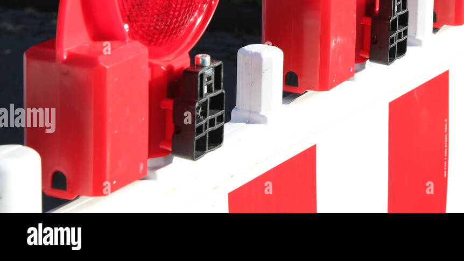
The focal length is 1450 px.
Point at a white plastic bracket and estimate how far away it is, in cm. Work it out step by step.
Pixel: (258, 84)
Endpoints: (252, 122), (265, 44)
Size in pixels = sqrt((265 - 252)^2 + (122 - 44)^2) = 79 px
Actual size ≈ 7.1 cm
Distance = focal length * actual size / size in pixels = 1450 * 7.1 / 79 = 130.3 cm
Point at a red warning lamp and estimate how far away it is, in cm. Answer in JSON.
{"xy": [131, 4], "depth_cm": 123.1}
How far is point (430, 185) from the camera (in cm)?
151.5
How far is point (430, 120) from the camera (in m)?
1.494
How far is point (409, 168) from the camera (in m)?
1.472
